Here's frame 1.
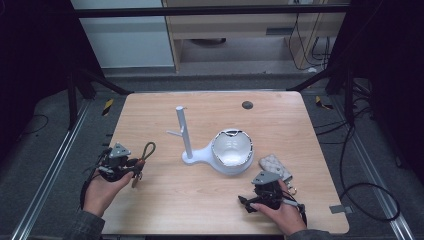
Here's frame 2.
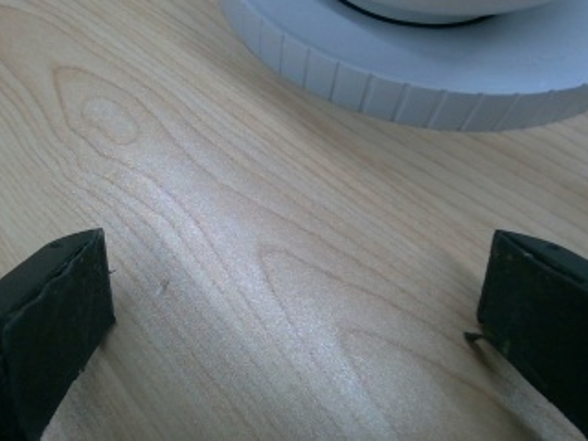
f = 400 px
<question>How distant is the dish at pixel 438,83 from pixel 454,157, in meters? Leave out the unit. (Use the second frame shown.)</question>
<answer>0.022</answer>
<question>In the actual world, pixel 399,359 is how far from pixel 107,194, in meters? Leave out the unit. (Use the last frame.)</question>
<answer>0.087</answer>
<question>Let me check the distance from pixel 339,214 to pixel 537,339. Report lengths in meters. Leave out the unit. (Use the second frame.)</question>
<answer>0.052</answer>
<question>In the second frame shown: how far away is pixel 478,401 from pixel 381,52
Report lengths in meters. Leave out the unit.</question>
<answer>0.096</answer>
